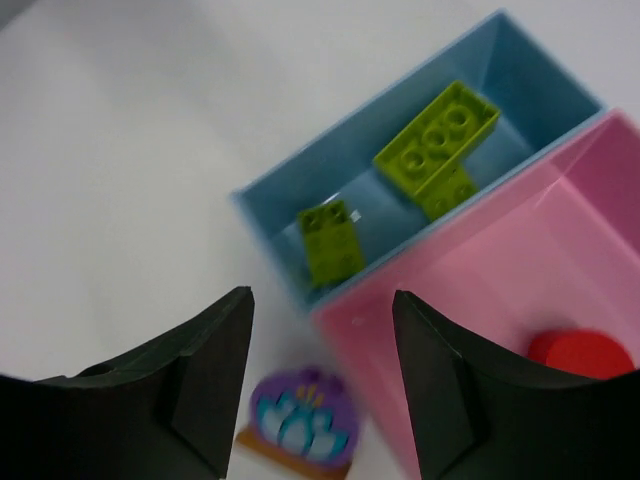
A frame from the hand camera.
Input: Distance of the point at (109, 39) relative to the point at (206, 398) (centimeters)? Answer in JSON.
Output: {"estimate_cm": 38.6}
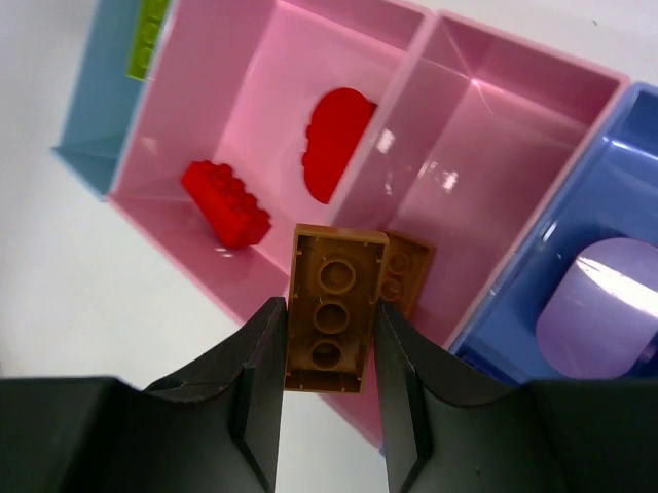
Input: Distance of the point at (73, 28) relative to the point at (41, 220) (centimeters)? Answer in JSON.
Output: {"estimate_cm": 20.1}
